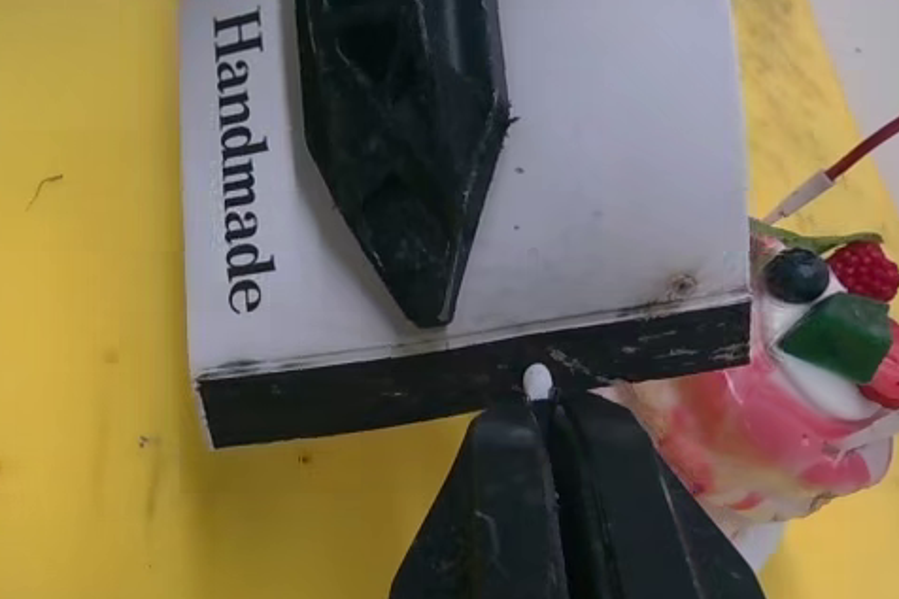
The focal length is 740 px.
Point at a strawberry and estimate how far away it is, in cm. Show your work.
Location: (862, 265)
Endpoints: (847, 246), (889, 299)
Span in the image = sqrt((889 - 847)^2 + (299 - 246)^2) = 68 px
Real span ≈ 1.7 cm
Distance = focal length * real span / span in the image = 740 * 1.7 / 68 = 18.5 cm
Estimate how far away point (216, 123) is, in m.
0.117
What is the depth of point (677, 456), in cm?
18.6
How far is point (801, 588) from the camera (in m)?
0.267
